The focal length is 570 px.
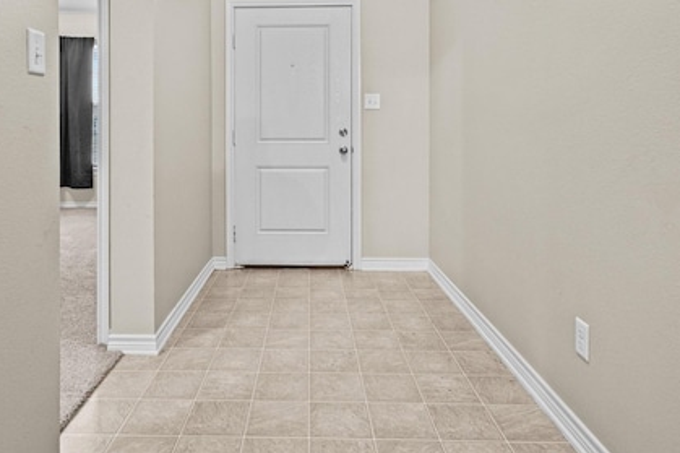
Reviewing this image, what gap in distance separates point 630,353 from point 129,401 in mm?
1627

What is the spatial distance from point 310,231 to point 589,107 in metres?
2.67

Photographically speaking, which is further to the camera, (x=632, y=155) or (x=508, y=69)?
(x=508, y=69)

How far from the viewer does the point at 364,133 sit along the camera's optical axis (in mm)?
4146

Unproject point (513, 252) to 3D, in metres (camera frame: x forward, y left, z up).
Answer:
(2.45, -0.71, -0.10)

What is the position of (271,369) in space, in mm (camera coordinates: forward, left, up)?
(2381, 289, -592)

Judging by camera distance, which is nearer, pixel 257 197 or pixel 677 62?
pixel 677 62

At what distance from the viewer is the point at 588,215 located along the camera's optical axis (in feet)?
5.79

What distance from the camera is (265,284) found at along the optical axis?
376 centimetres

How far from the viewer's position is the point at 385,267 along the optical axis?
4242mm

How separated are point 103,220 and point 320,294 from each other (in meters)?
1.47

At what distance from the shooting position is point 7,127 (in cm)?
117

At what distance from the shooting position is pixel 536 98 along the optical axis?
2163mm

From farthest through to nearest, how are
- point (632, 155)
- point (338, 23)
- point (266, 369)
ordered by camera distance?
point (338, 23) > point (266, 369) > point (632, 155)

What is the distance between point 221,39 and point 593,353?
3.24 meters

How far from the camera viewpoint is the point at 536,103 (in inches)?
85.2

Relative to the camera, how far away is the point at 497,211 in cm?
266

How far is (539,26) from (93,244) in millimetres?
4463

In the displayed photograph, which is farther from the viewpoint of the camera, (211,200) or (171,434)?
(211,200)

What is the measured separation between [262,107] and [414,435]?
2.79 meters

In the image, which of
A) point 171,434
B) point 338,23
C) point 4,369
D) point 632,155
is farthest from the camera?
point 338,23

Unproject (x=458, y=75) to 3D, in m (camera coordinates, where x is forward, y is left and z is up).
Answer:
(3.31, -0.67, 0.87)

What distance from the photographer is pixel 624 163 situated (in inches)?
61.1
